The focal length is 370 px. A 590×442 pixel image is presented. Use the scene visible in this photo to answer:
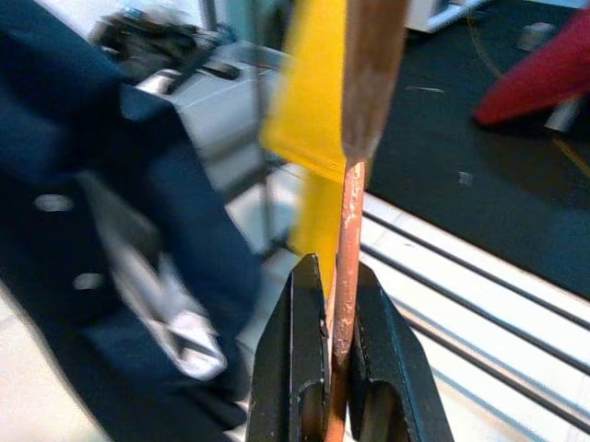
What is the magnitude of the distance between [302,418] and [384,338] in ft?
0.069

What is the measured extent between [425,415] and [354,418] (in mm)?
15

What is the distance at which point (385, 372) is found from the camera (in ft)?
0.217

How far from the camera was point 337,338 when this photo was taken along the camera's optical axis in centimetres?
7.5

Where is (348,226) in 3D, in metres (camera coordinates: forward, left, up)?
(0.072, -0.010, -0.002)

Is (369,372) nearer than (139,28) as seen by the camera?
Yes

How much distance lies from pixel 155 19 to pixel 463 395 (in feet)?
3.694

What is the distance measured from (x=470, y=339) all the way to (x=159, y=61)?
39.59 inches

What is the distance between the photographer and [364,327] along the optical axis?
74mm

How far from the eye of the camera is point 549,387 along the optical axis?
2.456 ft

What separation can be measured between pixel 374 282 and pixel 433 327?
834 mm

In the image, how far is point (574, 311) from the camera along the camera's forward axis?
848 mm

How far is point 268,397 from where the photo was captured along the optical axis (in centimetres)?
6.3

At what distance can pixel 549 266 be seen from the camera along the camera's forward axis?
93.1 centimetres

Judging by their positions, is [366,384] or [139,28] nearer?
[366,384]

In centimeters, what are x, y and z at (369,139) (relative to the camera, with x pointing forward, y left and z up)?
(7.0, -1.4, 1.4)

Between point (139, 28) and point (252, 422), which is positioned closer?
point (252, 422)

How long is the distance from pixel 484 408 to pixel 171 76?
1020mm

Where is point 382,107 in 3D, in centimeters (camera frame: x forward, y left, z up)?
(6.8, -1.6, 2.0)

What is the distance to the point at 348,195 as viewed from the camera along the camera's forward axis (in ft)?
0.236

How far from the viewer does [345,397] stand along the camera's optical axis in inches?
2.91
